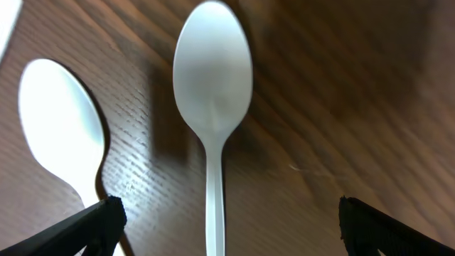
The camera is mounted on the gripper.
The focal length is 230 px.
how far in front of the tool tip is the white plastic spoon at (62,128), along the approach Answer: around 3.5 cm
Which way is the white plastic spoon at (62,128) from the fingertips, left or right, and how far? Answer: left: 8.5 cm
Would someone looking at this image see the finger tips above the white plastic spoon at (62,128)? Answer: no
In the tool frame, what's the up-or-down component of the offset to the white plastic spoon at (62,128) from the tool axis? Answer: up: 2.0 cm
